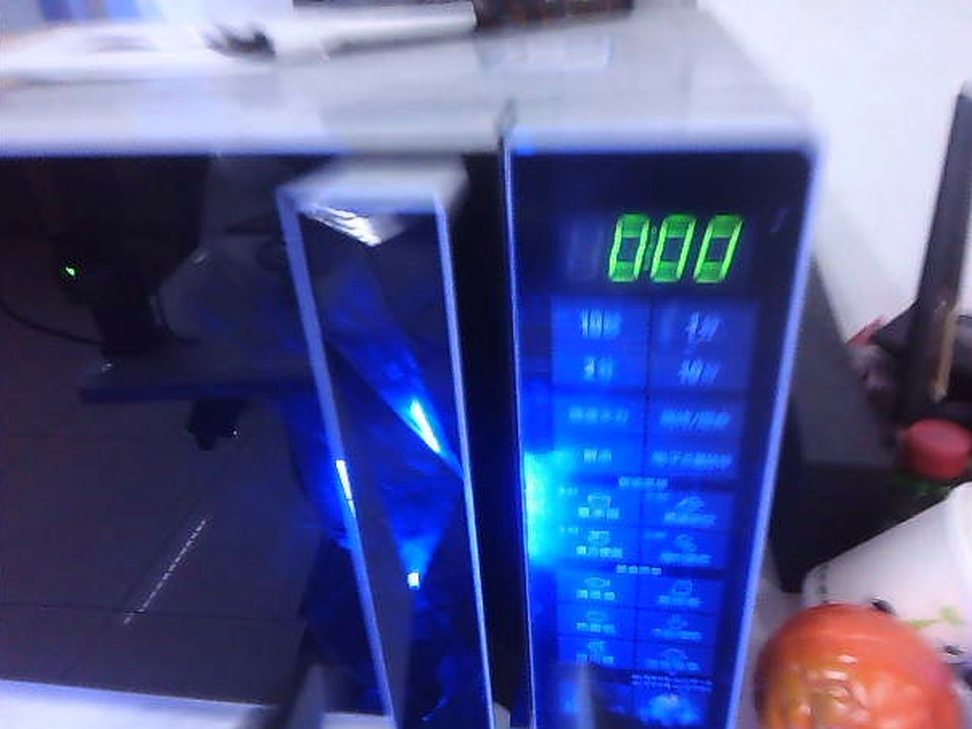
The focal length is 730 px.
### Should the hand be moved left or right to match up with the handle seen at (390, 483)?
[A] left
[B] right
A

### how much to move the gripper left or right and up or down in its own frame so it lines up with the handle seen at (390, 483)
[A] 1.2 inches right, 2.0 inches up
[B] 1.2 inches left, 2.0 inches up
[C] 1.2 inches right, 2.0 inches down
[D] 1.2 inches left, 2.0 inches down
D

